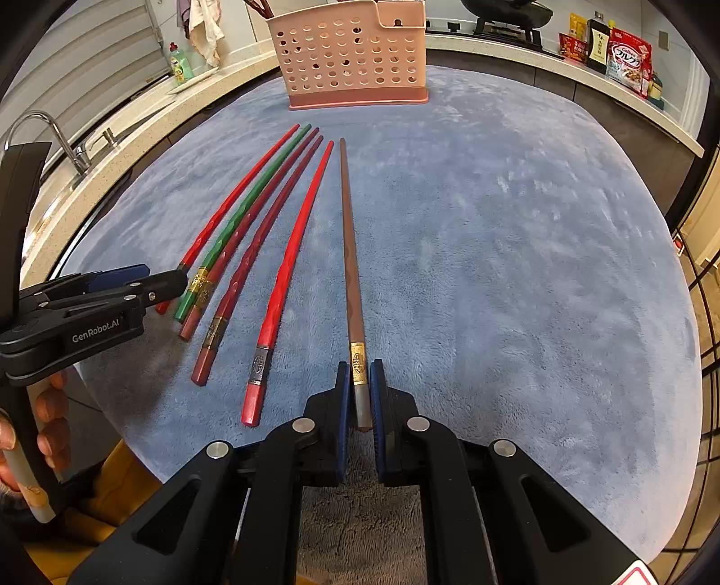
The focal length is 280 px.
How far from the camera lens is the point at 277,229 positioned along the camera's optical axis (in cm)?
17.8

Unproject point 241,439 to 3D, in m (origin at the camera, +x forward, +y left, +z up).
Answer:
(0.112, 0.057, -0.065)

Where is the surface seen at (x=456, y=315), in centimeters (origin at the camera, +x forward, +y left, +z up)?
(13.3, -4.7, -0.6)

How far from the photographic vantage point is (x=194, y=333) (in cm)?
14.5

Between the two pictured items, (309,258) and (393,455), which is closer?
(393,455)

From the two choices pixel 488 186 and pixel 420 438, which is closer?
pixel 420 438

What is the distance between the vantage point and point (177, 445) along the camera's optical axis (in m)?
0.111

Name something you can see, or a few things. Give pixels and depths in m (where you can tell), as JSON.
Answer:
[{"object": "brown chopstick", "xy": [348, 252], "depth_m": 0.159}, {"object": "sink tap", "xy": [65, 145]}]

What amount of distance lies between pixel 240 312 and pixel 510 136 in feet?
0.951

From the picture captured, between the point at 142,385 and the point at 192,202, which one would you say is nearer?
the point at 142,385

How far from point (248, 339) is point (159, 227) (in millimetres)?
177

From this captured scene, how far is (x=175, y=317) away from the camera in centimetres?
14.9

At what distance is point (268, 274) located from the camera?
159 millimetres

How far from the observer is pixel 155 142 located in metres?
0.339

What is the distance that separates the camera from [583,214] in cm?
15.7

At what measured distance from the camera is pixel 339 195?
0.188 m

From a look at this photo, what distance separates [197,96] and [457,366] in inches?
25.12

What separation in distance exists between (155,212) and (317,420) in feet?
0.943
